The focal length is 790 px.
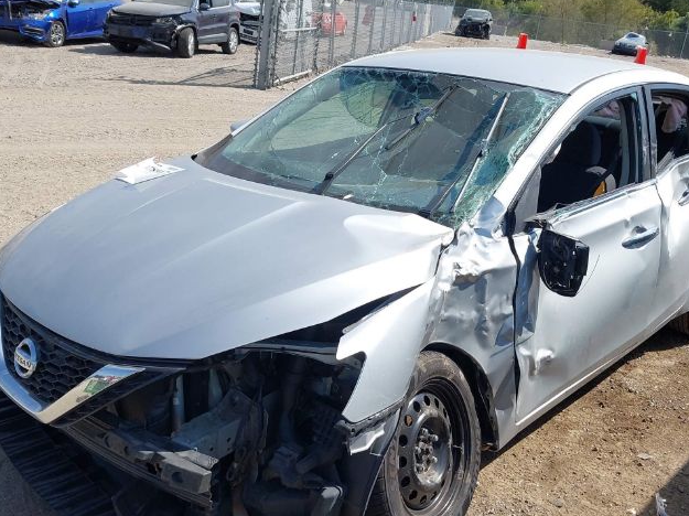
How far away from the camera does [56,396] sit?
8.77ft

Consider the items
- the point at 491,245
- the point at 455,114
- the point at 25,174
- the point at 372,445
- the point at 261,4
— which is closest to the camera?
the point at 372,445

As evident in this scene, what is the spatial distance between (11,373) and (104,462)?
1.58 feet

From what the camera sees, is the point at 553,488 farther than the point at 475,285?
Yes

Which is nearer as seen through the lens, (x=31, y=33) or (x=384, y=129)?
(x=384, y=129)

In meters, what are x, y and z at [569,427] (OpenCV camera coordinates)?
(1.21, 0.91, 4.24)

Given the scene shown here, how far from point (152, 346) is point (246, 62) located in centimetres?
1755

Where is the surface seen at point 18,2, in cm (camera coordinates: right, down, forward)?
(-722, -565, 1789)

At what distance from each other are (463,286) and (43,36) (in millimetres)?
17413

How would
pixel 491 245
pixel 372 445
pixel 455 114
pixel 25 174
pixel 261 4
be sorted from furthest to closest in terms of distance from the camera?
pixel 261 4 > pixel 25 174 > pixel 455 114 > pixel 491 245 > pixel 372 445

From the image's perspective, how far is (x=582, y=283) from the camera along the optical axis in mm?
3564

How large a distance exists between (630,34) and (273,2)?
126 ft

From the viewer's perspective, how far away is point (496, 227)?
320 cm

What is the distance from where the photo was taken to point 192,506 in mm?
2691

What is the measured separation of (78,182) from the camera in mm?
7709

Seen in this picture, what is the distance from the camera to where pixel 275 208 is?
3.26 m

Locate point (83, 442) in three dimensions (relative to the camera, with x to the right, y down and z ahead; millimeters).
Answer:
(-882, 624, 2675)

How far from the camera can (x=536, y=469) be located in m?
3.82

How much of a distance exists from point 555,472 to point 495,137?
5.37 feet

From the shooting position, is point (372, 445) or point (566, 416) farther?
point (566, 416)

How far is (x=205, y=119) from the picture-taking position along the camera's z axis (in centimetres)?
1183

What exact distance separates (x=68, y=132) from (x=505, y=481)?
7922 mm

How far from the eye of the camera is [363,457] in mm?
2639
